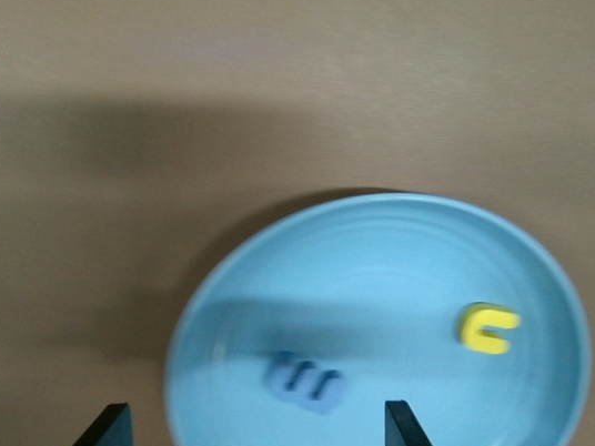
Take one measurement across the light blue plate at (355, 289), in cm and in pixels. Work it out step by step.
Real size ~ 19.0 cm
Opposite edges: (166, 393), (583, 314)
Apparent size = sqrt((583 - 166)**2 + (393 - 314)**2) = 424 px
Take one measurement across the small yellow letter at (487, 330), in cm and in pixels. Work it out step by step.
Real size ~ 2.3 cm
Opposite edges: (482, 350), (494, 305)
Apparent size = sqrt((494 - 482)**2 + (350 - 305)**2) = 47 px
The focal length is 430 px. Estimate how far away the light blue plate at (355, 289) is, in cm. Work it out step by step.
Distance = focal length * real size / apparent size = 430 * 19.0 / 424 = 19.3 cm
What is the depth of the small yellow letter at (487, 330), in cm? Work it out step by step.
Distance = focal length * real size / apparent size = 430 * 2.3 / 47 = 21.0 cm
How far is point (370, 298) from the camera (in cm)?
20.8
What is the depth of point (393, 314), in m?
0.211
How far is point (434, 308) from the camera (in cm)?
21.0
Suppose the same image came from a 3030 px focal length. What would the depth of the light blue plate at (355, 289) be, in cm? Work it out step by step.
Distance = focal length * real size / apparent size = 3030 * 19.0 / 424 = 135.8 cm
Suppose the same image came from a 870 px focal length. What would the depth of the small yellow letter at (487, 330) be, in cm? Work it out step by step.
Distance = focal length * real size / apparent size = 870 * 2.3 / 47 = 42.6 cm
